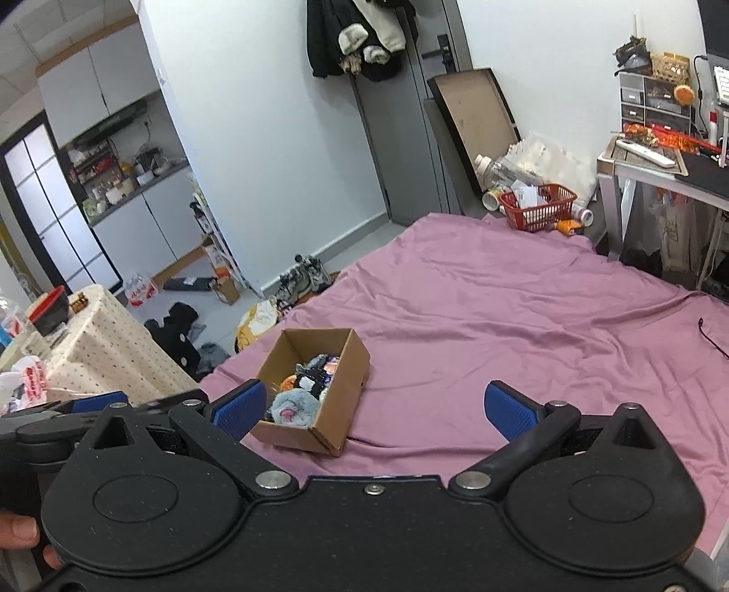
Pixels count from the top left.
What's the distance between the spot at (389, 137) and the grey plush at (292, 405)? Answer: 1.58 m
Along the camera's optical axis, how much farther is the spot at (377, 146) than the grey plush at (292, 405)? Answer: 1.29 m
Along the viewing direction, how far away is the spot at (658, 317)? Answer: 0.47 m
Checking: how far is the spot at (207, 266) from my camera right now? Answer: 2.28 m
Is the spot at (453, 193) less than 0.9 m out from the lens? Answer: no
